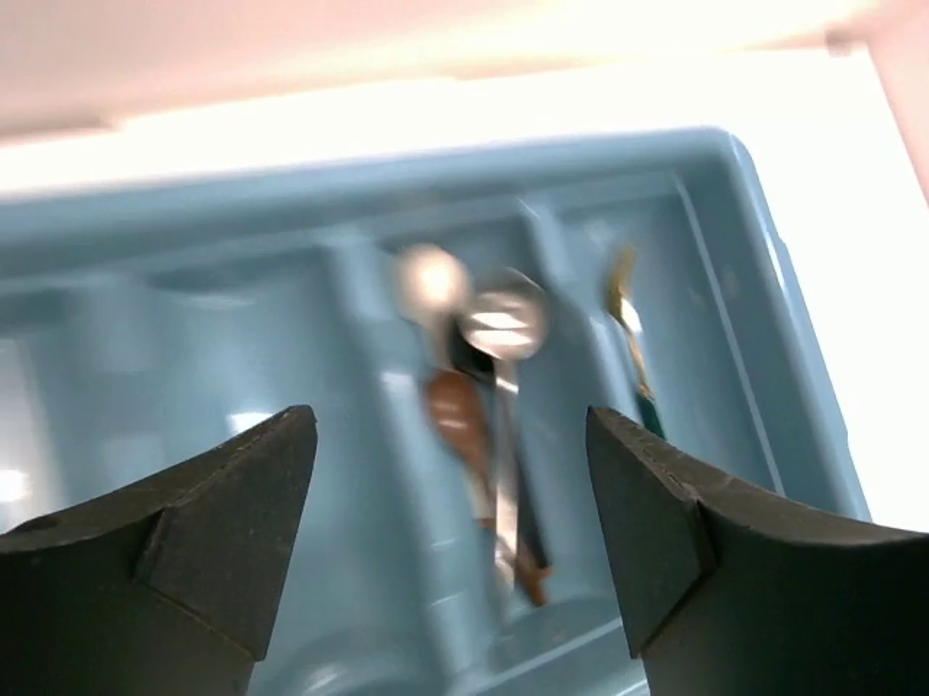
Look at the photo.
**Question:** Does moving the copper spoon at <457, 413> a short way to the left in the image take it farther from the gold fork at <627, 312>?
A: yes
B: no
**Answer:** A: yes

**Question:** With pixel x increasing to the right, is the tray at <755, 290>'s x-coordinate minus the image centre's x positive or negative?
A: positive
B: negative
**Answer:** A: positive

